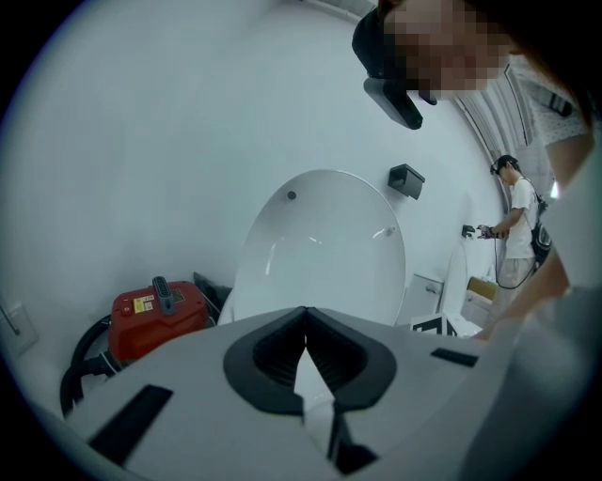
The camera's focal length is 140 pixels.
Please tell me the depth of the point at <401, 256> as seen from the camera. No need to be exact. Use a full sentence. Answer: The point at <401, 256> appears at a camera distance of 31 centimeters.
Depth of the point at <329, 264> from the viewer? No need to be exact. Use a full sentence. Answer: The distance between the camera and the point at <329, 264> comes out to 27 centimeters.
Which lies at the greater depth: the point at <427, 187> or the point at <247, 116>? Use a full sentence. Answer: Of the two, the point at <427, 187> and the point at <247, 116>, the farther is the point at <427, 187>.
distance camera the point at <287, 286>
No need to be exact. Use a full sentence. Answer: The distance between the lens and the point at <287, 286> is 24 centimeters.
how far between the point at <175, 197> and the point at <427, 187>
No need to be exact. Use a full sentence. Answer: Going straight from the point at <175, 197> to the point at <427, 187> covers 137 centimeters.
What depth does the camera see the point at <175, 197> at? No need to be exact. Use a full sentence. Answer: The z-distance from the camera to the point at <175, 197> is 47 centimeters.
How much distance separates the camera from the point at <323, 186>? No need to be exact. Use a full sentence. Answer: The point at <323, 186> lies at roughly 27 centimeters from the camera.
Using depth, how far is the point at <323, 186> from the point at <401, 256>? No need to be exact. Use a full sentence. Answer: The distance from the point at <323, 186> to the point at <401, 256> is 26 centimeters.
